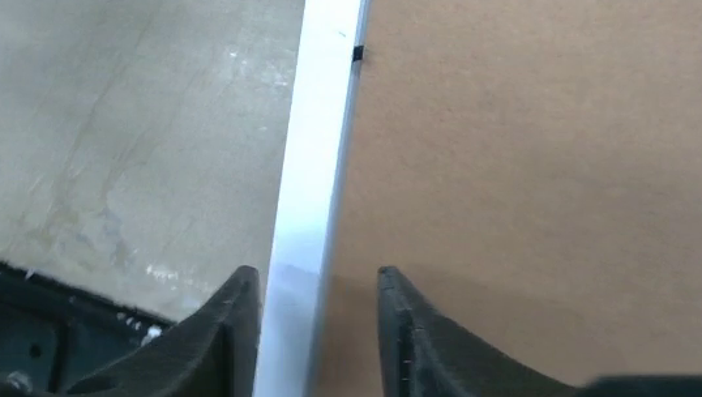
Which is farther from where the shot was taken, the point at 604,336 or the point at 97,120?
the point at 97,120

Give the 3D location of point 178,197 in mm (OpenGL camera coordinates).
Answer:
(-76, 0, -245)

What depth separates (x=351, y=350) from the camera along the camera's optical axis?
167 millimetres

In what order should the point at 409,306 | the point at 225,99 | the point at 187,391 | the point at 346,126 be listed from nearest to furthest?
the point at 187,391
the point at 409,306
the point at 346,126
the point at 225,99

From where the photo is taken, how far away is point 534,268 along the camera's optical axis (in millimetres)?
188

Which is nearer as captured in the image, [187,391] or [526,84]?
[187,391]

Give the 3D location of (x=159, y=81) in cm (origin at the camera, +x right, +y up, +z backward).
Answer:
(-8.2, 5.0, -24.1)

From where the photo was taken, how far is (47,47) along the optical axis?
0.246 meters

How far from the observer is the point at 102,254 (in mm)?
251

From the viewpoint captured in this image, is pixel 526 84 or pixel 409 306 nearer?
pixel 409 306

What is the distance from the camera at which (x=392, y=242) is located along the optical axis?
0.604 feet

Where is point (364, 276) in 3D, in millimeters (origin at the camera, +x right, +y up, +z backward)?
(4, -24, -176)

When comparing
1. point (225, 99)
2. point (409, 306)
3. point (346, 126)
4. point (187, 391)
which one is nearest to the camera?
point (187, 391)

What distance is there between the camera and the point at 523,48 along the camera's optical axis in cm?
19.1

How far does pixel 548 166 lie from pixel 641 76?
42 mm

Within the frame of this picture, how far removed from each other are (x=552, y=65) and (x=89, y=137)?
0.192 metres

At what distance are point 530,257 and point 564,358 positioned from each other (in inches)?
1.34

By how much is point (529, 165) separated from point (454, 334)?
0.353 feet

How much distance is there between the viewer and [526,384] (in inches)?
3.06

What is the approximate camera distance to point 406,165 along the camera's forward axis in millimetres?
188

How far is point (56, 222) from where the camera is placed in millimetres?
252

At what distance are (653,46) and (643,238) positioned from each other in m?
0.063

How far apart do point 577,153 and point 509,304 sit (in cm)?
5.5
